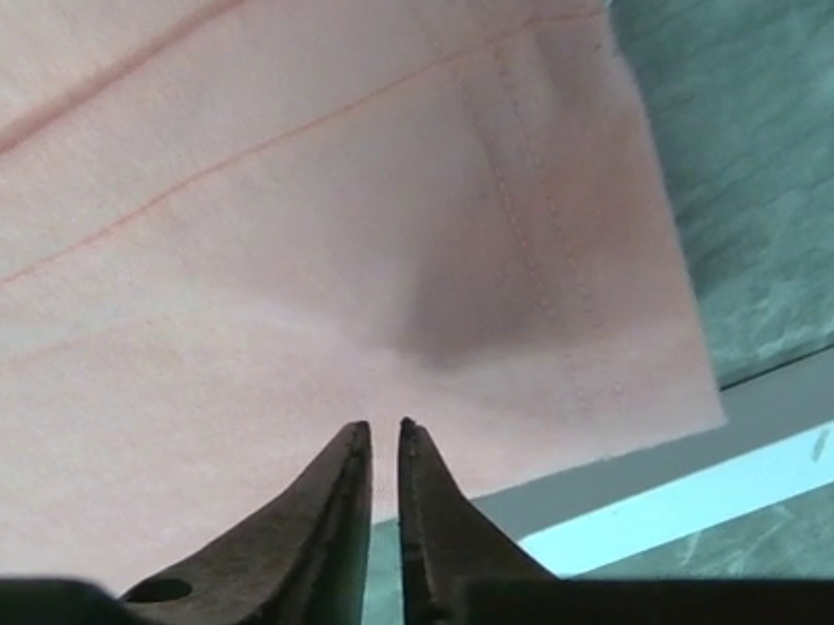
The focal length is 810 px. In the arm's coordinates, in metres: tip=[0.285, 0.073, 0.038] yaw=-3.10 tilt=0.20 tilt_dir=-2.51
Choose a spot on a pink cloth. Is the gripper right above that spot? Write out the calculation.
Pink cloth: pixel (159, 168)
Going straight down, the gripper lands at: (367, 347)
Gap right in the picture ≈ -0.032 m
Gap up in the picture ≈ 0.046 m
Picture right, in the arm's axes = (cos(yaw), sin(yaw)) = (cos(-3.10), sin(-3.10)) = (-0.999, -0.042)
Picture up, in the arm's axes = (-sin(yaw), cos(yaw)) = (0.042, -0.999)
Move = gap right × picture right + gap up × picture up = -0.032 × (-0.999, -0.042) + 0.046 × (0.042, -0.999) = (0.034, -0.045) m
New position = tip + move = (0.285, 0.073) + (0.034, -0.045) = (0.319, 0.028) m
Distance to move = √(0.034² + (-0.045)²) = 0.056 m
Lined up (within 0.02 m)? 0.056 ≥ 0.02, so no
